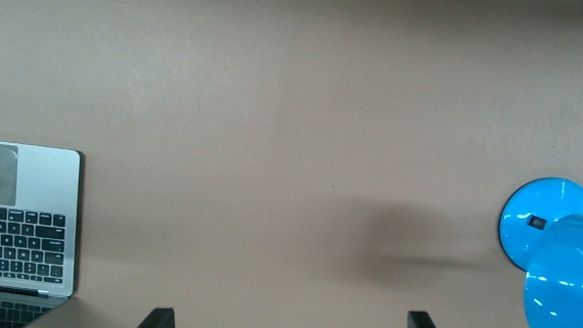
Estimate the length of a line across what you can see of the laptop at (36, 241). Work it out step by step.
Physical size ≈ 22.9 cm
Endpoints: (36, 146), (36, 319)
Size in the image = 319 − 146 = 173 px
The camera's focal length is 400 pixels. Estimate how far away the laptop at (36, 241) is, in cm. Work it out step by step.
Depth = focal length × physical size ÷ size in the image = 400 × 22.9 ÷ 173 = 52.9 cm
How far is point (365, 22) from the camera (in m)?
0.53
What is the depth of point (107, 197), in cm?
55.4
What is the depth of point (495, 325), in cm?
57.8
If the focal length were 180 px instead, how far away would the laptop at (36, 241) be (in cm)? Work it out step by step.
Depth = focal length × physical size ÷ size in the image = 180 × 22.9 ÷ 173 = 23.8 cm
